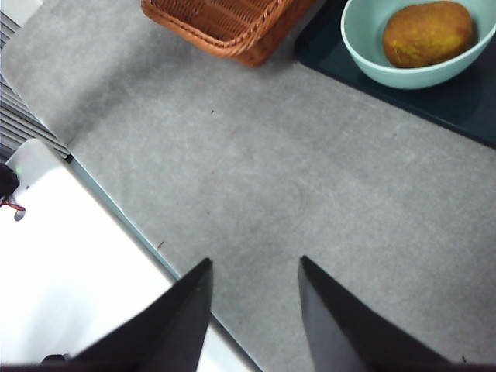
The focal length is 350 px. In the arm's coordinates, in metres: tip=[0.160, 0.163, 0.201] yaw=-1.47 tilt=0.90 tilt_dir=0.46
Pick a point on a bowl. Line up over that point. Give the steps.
Bowl: pixel (364, 18)
Where the gripper would land: (346, 318)
Error right in the picture ≈ 0.052 m
Error up in the picture ≈ 0.253 m
Picture right, in the arm's axes = (cos(yaw), sin(yaw)) = (cos(-1.47), sin(-1.47)) = (0.101, -0.995)
Picture up, in the arm's axes = (-sin(yaw), cos(yaw)) = (0.995, 0.101)
Move = error right * picture right + error up * picture up = 0.052 * (0.101, -0.995) + 0.253 * (0.995, 0.101) = (0.257, -0.026) m
Target = tip + move = (0.160, 0.163) + (0.257, -0.026) = (0.417, 0.137) m
Distance to move = sqrt(0.257^2 + (-0.026)^2) = 0.258 m
Lined up to begin with (within 0.02 m)? 0.258 >= 0.02, so no
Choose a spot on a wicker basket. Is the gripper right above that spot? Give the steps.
Wicker basket: pixel (249, 40)
Where the gripper would land: (346, 318)
Error right in the picture ≈ -0.052 m
Error up in the picture ≈ 0.241 m
Picture right, in the arm's axes = (cos(yaw), sin(yaw)) = (cos(-1.47), sin(-1.47)) = (0.101, -0.995)
Picture up, in the arm's axes = (-sin(yaw), cos(yaw)) = (0.995, 0.101)
Move = error right * picture right + error up * picture up = -0.052 * (0.101, -0.995) + 0.241 * (0.995, 0.101) = (0.235, 0.076) m
Target = tip + move = (0.160, 0.163) + (0.235, 0.076) = (0.395, 0.239) m
Distance to move = sqrt(0.235^2 + 0.076^2) = 0.247 m
Lined up (within 0.02 m)? 0.247 >= 0.02, so no
